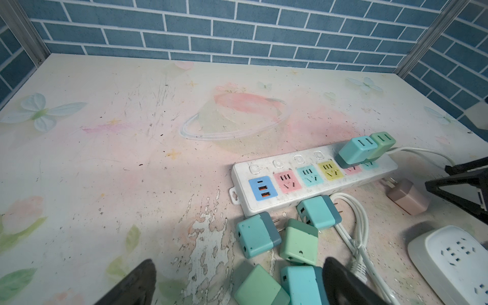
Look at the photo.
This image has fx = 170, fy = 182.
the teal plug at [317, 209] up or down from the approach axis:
down
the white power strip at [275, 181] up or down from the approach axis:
down
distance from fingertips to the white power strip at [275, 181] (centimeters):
17.9
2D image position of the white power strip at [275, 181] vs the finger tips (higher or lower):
higher
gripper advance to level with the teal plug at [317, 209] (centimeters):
13.3
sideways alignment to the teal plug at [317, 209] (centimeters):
11.9 to the right
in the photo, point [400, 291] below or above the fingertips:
below
